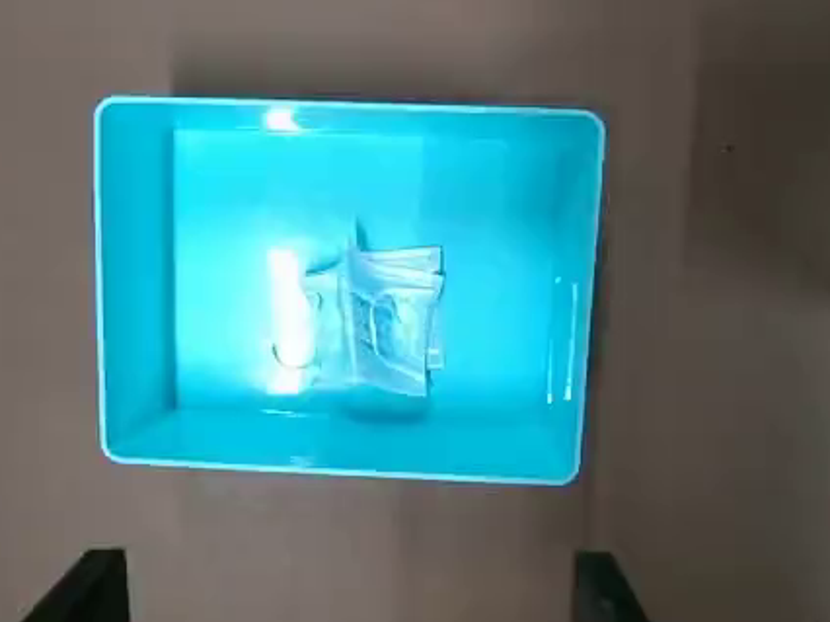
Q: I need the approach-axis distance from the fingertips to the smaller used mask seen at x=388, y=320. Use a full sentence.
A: Along where the gripper points, the separation between its tips and the smaller used mask seen at x=388, y=320 is 42.5cm.
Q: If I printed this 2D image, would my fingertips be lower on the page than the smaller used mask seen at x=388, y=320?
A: Yes.
